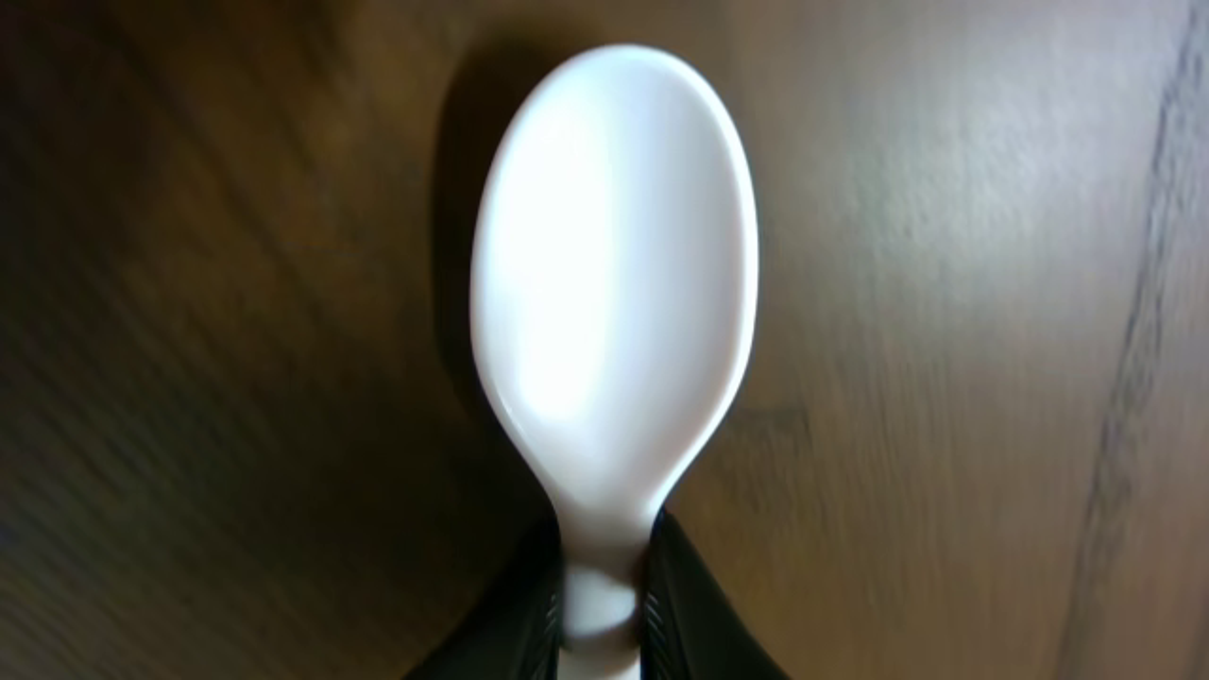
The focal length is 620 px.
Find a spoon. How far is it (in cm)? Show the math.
Pixel: (614, 237)
Endpoints: (476, 361), (745, 361)
Size in the image = 745 - 476 = 269 px
Actual size ≈ 3.3 cm
Distance = focal length · actual size / size in the image = 620 · 3.3 / 269 = 7.6 cm
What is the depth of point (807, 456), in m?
0.09
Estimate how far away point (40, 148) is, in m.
0.07
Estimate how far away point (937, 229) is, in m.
0.07
